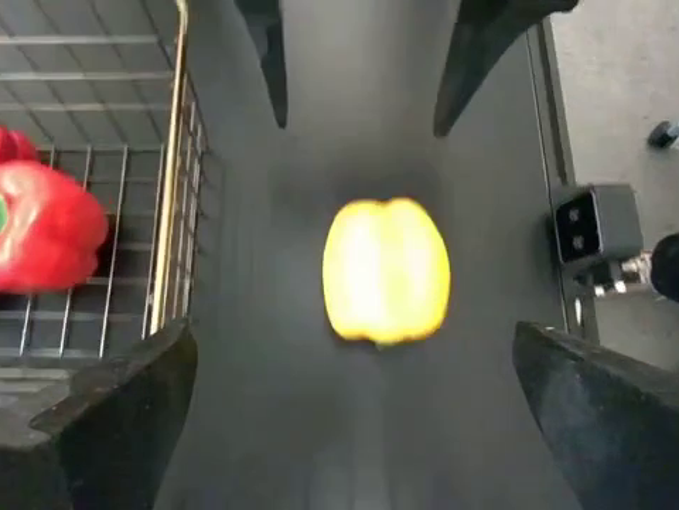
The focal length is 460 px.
For the longest reach from an image edge to the red bell pepper seen at (27, 224), should the arm enter from the left or right edge?
Answer:
right
Suppose the red bell pepper seen at (27, 224) gets flicked horizontally so it crosses the whole picture before leaving. Does it go right or left?
Answer:
right
